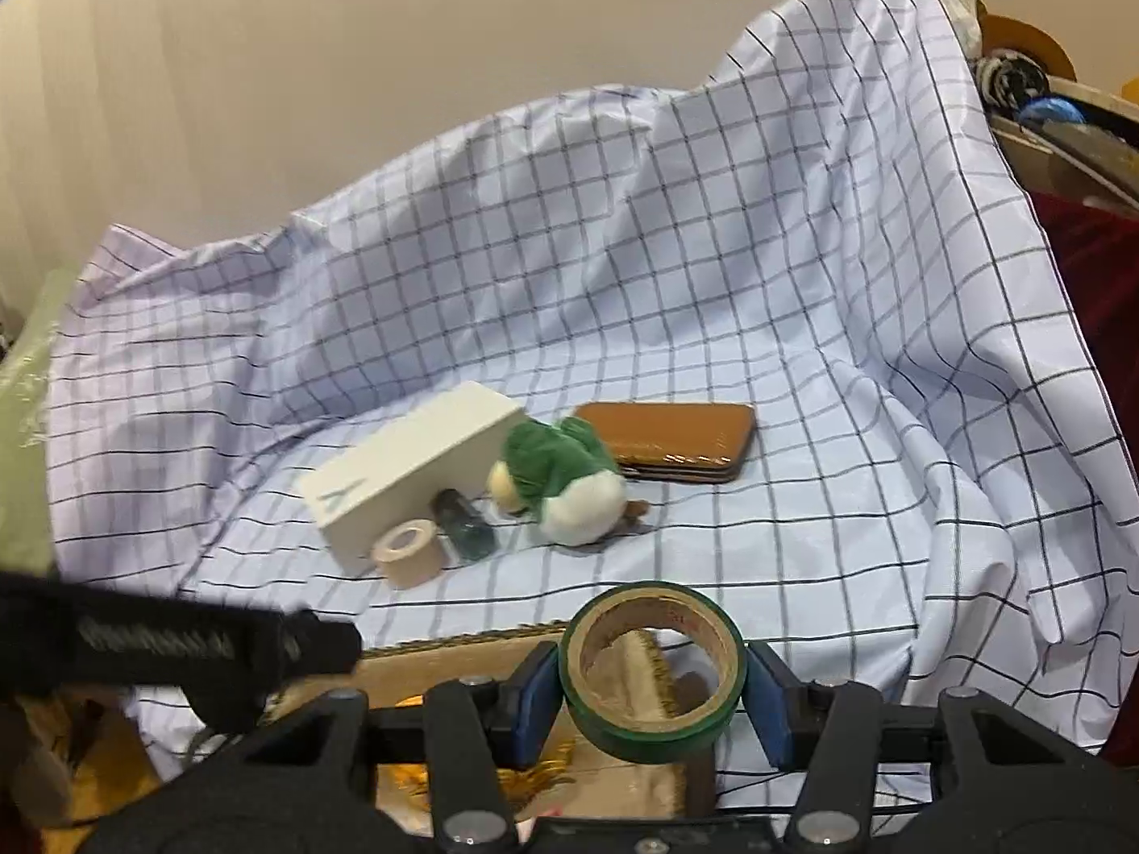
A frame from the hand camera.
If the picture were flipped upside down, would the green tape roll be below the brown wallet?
No.
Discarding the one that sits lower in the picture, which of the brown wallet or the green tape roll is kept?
The brown wallet.
